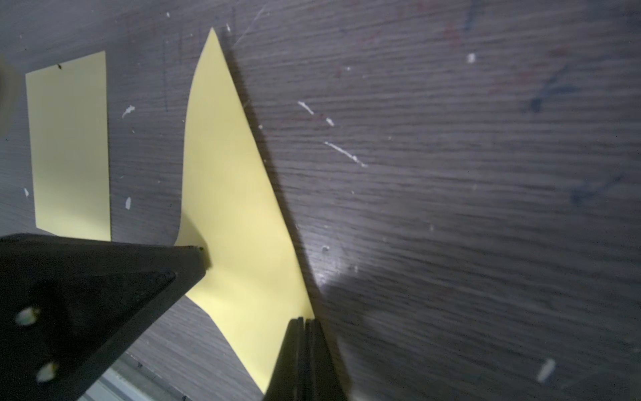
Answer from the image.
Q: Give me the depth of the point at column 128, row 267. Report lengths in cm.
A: 9.5 centimetres
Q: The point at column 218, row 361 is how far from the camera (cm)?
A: 13.5 centimetres
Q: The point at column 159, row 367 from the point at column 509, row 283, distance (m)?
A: 0.214 metres
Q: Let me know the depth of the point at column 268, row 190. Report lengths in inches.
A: 4.3 inches
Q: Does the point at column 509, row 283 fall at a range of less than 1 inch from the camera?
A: nope
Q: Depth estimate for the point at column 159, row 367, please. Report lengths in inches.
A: 6.4 inches
